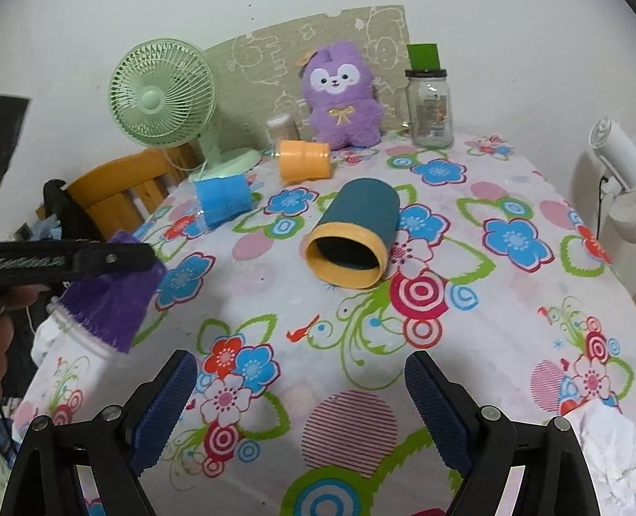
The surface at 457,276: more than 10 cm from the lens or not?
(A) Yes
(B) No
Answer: (A)
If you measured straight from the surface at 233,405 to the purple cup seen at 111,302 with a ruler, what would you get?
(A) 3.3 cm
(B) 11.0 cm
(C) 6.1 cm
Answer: (B)
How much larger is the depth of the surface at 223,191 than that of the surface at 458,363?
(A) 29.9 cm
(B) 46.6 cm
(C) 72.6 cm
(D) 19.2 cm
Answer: (D)
